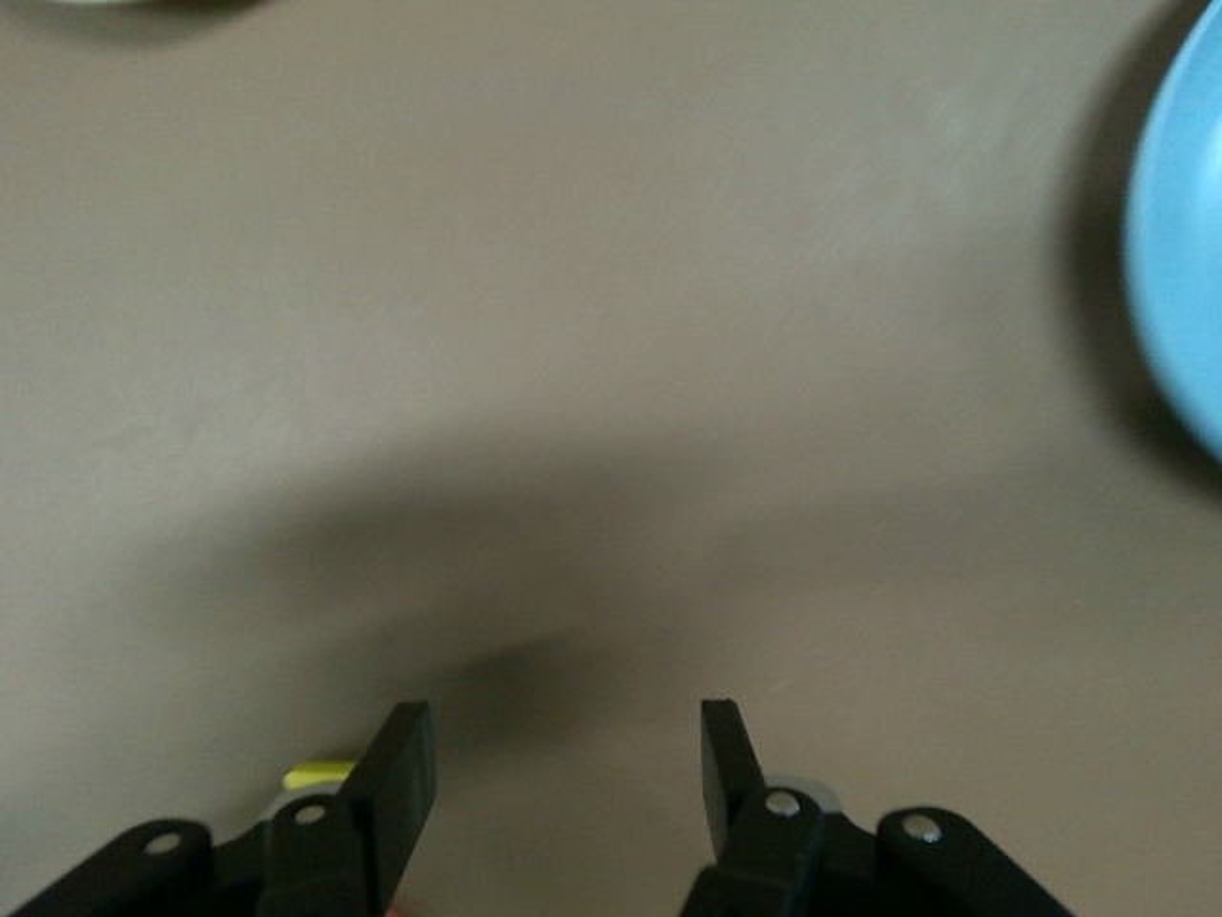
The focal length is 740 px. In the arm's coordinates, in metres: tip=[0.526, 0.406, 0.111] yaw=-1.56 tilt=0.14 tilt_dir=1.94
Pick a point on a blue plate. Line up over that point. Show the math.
Blue plate: pixel (1173, 220)
Spot straight below the gripper: (622, 571)
Offset right in the image ≈ 0.173 m
Offset up in the image ≈ 0.119 m
Image right, in the arm's axes = (cos(yaw), sin(yaw)) = (cos(-1.56), sin(-1.56)) = (0.011, -1.000)
Image up, in the arm's axes = (-sin(yaw), cos(yaw)) = (1.000, 0.011)
Move = offset right * image right + offset up * image up = 0.173 * (0.011, -1.000) + 0.119 * (1.000, 0.011) = (0.121, -0.172) m
New position = tip + move = (0.526, 0.406) + (0.121, -0.172) = (0.647, 0.234) m
Distance to move = sqrt(0.121^2 + (-0.172)^2) = 0.210 m
Lined up before moving (within 0.02 m)? 0.210 >= 0.02, so no
